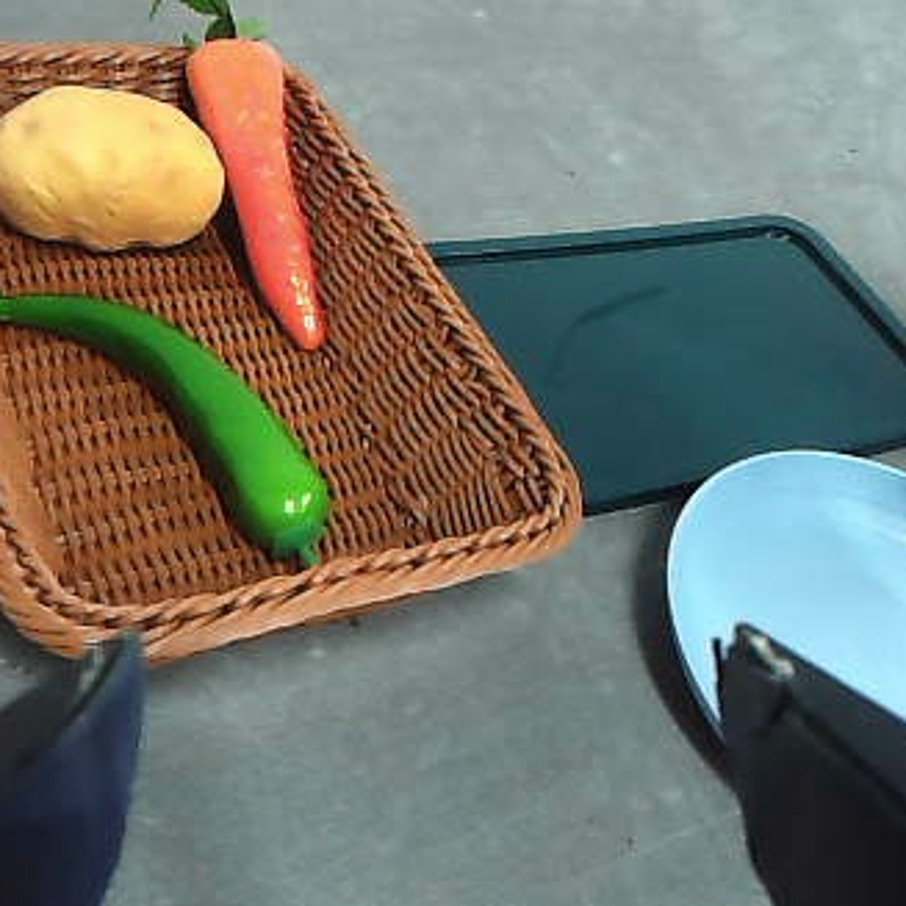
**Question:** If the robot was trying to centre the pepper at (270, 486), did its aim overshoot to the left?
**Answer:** no

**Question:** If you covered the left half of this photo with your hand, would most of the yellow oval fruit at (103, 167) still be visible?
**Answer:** no

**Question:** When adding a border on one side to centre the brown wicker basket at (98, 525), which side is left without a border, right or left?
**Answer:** right

